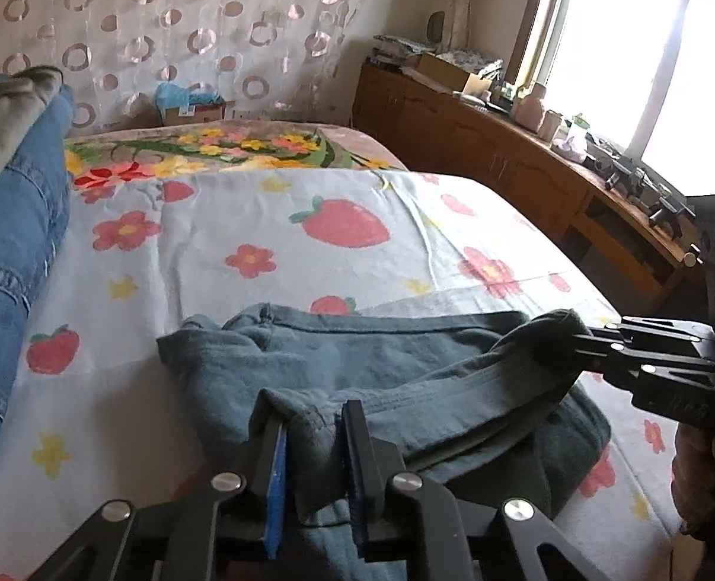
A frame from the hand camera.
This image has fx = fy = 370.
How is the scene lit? Bright daylight from the right
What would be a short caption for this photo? Robot grippers folding clothing on a bed
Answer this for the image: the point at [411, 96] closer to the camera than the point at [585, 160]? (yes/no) no
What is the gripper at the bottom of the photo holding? A blue-grey garment
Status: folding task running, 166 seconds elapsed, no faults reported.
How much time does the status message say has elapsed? The status message says 166 seconds have elapsed.
